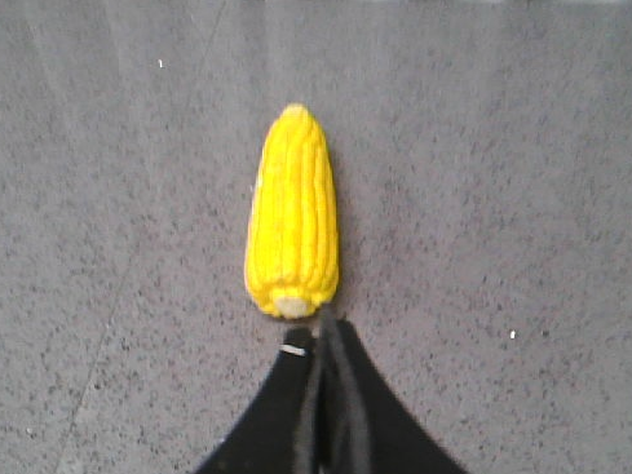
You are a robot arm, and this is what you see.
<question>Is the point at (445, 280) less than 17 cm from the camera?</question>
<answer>no</answer>
